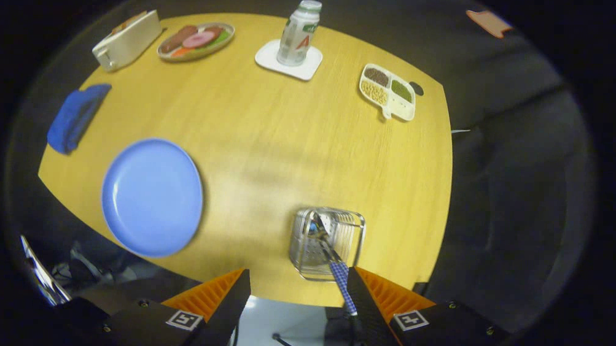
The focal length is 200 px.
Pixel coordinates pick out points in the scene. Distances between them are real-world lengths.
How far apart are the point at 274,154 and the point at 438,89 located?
58.4cm

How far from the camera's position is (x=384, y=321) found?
0.064 meters

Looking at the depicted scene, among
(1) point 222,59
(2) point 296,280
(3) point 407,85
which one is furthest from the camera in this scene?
(3) point 407,85

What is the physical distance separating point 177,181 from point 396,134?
435 mm

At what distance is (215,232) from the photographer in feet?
0.911

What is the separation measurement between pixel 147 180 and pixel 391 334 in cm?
37.3

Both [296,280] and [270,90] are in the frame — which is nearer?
[296,280]

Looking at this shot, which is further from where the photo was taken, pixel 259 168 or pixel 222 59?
pixel 222 59

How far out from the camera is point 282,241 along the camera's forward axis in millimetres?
300

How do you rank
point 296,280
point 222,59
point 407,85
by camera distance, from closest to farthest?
1. point 296,280
2. point 222,59
3. point 407,85

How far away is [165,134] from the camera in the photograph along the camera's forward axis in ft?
0.961

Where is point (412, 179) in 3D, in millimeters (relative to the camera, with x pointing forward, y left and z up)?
(389, -223, -10)

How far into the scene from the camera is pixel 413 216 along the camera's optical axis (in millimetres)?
372

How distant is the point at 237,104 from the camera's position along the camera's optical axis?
337mm

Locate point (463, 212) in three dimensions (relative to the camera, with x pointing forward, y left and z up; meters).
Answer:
(0.436, -0.447, -0.112)

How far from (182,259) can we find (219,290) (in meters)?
0.230

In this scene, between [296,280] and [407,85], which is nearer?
[296,280]

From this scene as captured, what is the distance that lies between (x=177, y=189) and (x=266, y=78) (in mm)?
296

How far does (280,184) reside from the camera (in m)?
0.320

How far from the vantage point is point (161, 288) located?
0.399 metres

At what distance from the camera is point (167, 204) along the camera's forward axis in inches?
10.19

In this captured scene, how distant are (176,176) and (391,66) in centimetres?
61.3

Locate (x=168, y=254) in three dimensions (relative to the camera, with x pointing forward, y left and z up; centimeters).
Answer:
(22.3, 20.9, -13.3)
